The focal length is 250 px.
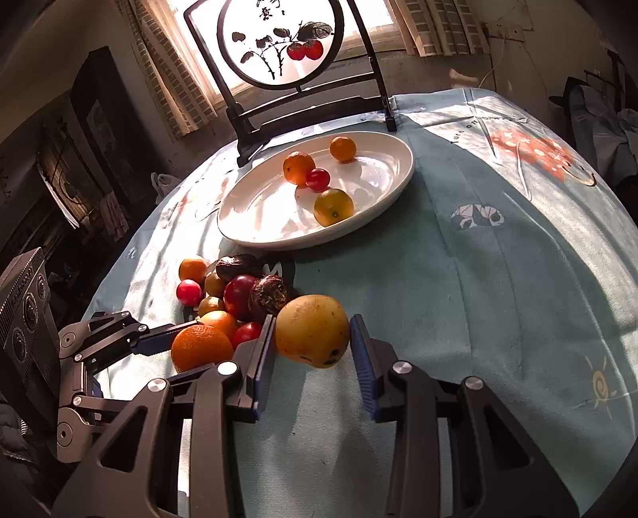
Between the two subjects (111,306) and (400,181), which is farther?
(111,306)

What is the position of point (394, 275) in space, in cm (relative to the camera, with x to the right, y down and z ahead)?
(6.2, 1.2, 18.5)

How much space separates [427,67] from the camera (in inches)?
28.29

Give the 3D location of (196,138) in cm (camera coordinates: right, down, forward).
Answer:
(-72.7, -74.7, 124.1)

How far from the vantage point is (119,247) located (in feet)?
5.232

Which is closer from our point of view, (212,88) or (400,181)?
(400,181)

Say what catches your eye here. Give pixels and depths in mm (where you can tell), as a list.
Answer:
- yellow fruit (313, 331): 107 mm
- white plate (383, 191)
- blue-clothed table (499, 279): 137 mm

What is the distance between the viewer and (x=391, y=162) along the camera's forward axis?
282 mm

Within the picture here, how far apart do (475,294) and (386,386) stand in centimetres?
11.4

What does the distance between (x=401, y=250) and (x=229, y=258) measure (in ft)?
0.524

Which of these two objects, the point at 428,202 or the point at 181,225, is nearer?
the point at 428,202

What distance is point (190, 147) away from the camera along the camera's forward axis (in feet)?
4.259

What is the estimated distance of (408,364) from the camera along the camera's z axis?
7.8 cm

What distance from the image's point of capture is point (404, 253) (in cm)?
19.5

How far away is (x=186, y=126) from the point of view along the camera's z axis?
982 mm

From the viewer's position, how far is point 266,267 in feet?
0.811

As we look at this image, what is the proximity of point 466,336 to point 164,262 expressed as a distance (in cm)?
40.7

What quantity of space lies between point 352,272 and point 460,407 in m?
0.149
